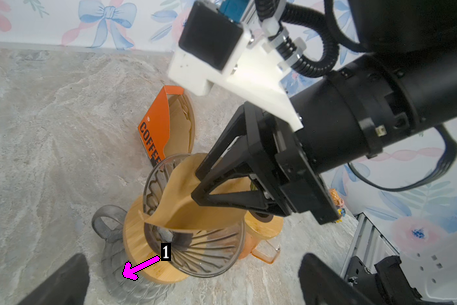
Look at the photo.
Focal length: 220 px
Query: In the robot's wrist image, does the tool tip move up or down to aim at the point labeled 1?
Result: Down.
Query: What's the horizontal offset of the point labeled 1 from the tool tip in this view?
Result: Left 8.0 cm.
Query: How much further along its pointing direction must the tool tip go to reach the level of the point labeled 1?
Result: 10.1 cm.
